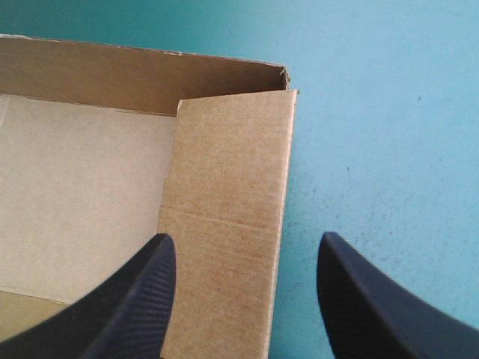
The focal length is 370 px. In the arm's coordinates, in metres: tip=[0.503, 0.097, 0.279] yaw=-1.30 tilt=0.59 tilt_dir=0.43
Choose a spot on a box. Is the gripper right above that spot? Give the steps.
Box: at (129, 143)
Spot straight below the gripper: (263, 251)
Error right in the picture ≈ -0.126 m
Error up in the picture ≈ 0.096 m
Picture right, in the arm's axes = (cos(yaw), sin(yaw)) = (cos(-1.30), sin(-1.30)) = (0.267, -0.964)
Picture up, in the arm's axes = (-sin(yaw), cos(yaw)) = (0.964, 0.267)
Move = error right × picture right + error up × picture up = -0.126 × (0.267, -0.964) + 0.096 × (0.964, 0.267) = (0.059, 0.147) m
Target = tip + move = (0.503, 0.097) + (0.059, 0.147) = (0.562, 0.244) m
Length of the move = √(0.059² + 0.147²) = 0.158 m
Lined up (within 0.02 m)? 0.158 ≥ 0.02, so no
